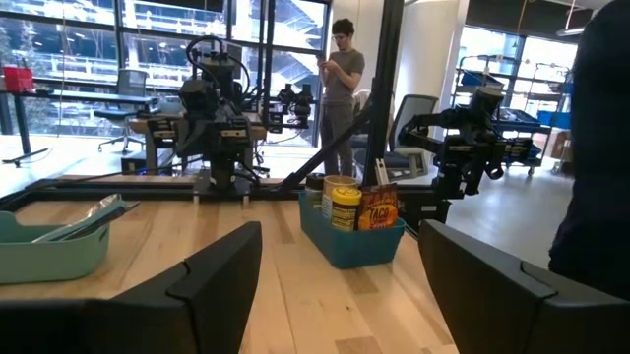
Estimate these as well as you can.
<question>Please determine how far apart the cans at (345, 208) and the blue bin at (345, 246) are. No need to be exact. Don't use digits.</question>
<answer>five centimetres</answer>
<question>From where this photo was taken, how far away is the spot at (297, 308)? No need to be exact. Don't use digits.</question>
<answer>thirty-nine centimetres</answer>
<question>Measure how far the orange packet at (381, 208) and the spot at (30, 25) are from each other. No need to be exact. Don't use digits.</question>
<answer>five hundred eleven centimetres</answer>
